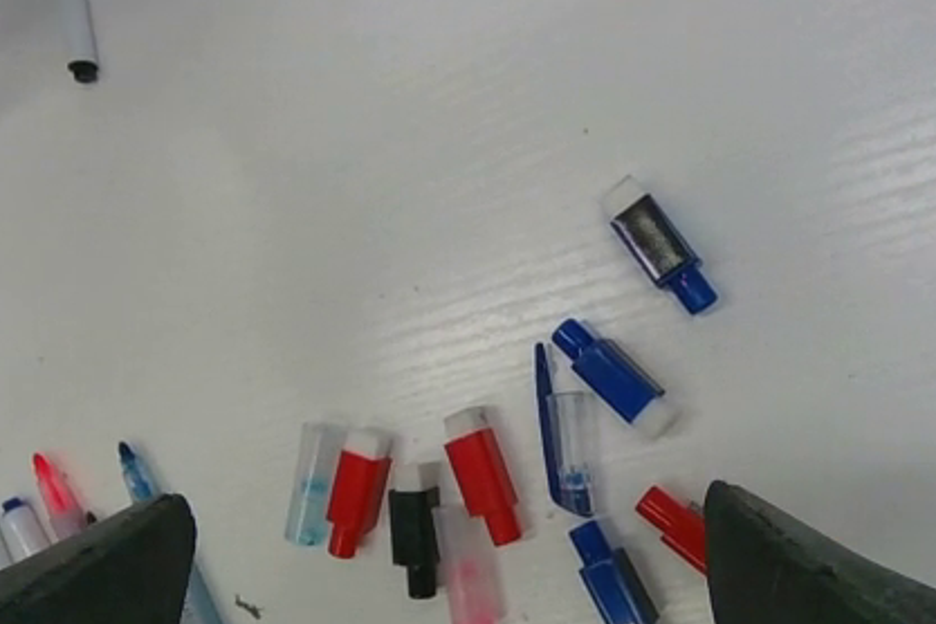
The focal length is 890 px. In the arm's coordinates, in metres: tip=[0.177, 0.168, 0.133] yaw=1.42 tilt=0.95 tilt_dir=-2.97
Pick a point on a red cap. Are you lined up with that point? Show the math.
Red cap: at (674, 517)
Going straight down, the gripper lands at: (617, 467)
Error right in the image: about 0.017 m
Error up in the image: about -0.014 m
Image right, in the arm's axes = (cos(yaw), sin(yaw)) = (cos(1.42), sin(1.42)) = (0.150, 0.989)
Image up, in the arm's axes = (-sin(yaw), cos(yaw)) = (-0.989, 0.150)
Move = error right * image right + error up * image up = 0.017 * (0.150, 0.989) + (-0.014) * (-0.989, 0.150) = (0.016, 0.015) m
Goal = tip + move = (0.177, 0.168) + (0.016, 0.015) = (0.193, 0.183) m
Distance to move = sqrt(0.016^2 + 0.015^2) = 0.022 m
Lined up (within 0.02 m)? 0.022 >= 0.02, so no
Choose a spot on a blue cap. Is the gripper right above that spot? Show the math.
Blue cap: at (692, 290)
Going straight down, the gripper lands at: (617, 467)
Error right in the image: about 0.023 m
Error up in the image: about 0.047 m
Image right, in the arm's axes = (cos(yaw), sin(yaw)) = (cos(1.42), sin(1.42)) = (0.150, 0.989)
Image up, in the arm's axes = (-sin(yaw), cos(yaw)) = (-0.989, 0.150)
Move = error right * image right + error up * image up = 0.023 * (0.150, 0.989) + 0.047 * (-0.989, 0.150) = (-0.043, 0.030) m
Goal = tip + move = (0.177, 0.168) + (-0.043, 0.030) = (0.134, 0.198) m
Distance to move = sqrt((-0.043)^2 + 0.030^2) = 0.052 m
Lined up (within 0.02 m)? 0.052 >= 0.02, so no
